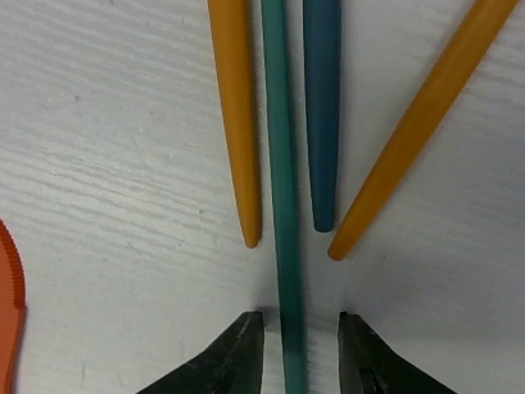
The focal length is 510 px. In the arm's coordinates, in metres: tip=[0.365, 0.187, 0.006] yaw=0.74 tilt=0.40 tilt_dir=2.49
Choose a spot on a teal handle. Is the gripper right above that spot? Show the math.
Teal handle: pixel (280, 140)
Spot straight below the gripper: (298, 324)
Gap right in the picture ~ -0.003 m
Gap up in the picture ~ 0.055 m
Picture right, in the arm's axes = (cos(yaw), sin(yaw)) = (cos(0.74), sin(0.74)) = (0.738, 0.674)
Picture up, in the arm's axes = (-sin(yaw), cos(yaw)) = (-0.674, 0.738)
Move = gap right * picture right + gap up * picture up = -0.003 * (0.738, 0.674) + 0.055 * (-0.674, 0.738) = (-0.039, 0.039) m
Target = tip + move = (0.365, 0.187) + (-0.039, 0.039) = (0.326, 0.226) m
Length of the move = sqrt((-0.039)**2 + 0.039**2) = 0.055 m
Lined up (within 0.02 m)? 0.055 >= 0.02, so no
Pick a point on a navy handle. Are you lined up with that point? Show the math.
Navy handle: pixel (322, 76)
Spot straight below the gripper: (298, 324)
Gap right in the picture ~ 0.007 m
Gap up in the picture ~ 0.070 m
Picture right, in the arm's axes = (cos(yaw), sin(yaw)) = (cos(0.74), sin(0.74)) = (0.738, 0.674)
Picture up, in the arm's axes = (-sin(yaw), cos(yaw)) = (-0.674, 0.738)
Move = gap right * picture right + gap up * picture up = 0.007 * (0.738, 0.674) + 0.070 * (-0.674, 0.738) = (-0.042, 0.056) m
Target = tip + move = (0.365, 0.187) + (-0.042, 0.056) = (0.323, 0.243) m
Length of the move = sqrt((-0.042)**2 + 0.056**2) = 0.070 m
Lined up (within 0.02 m)? 0.070 >= 0.02, so no
